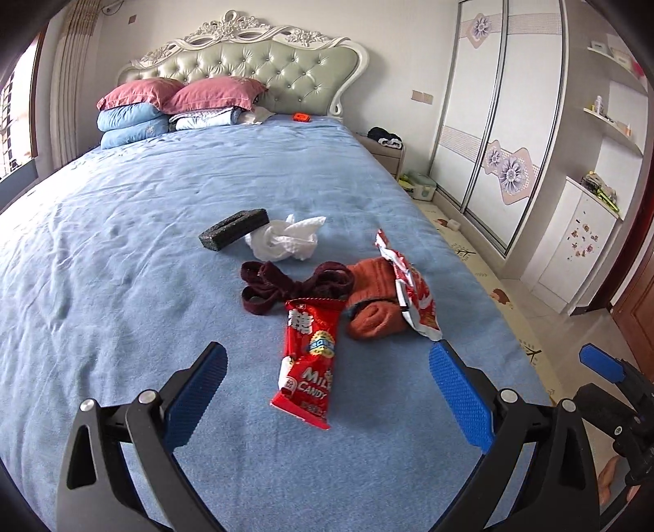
(1) Quick one: depth of the spot at pixel (x=536, y=326)?
A. 51.5 centimeters
B. 97.4 centimeters
Solution: B
(2) Quick one: depth of the spot at pixel (x=453, y=197)?
A. 174.3 centimeters
B. 269.9 centimeters
Solution: A
(3) Quick one: depth of the spot at pixel (x=241, y=281)?
A. 91.1 centimeters
B. 46.9 centimeters
C. 177.2 centimeters
D. 24.1 centimeters
Solution: D
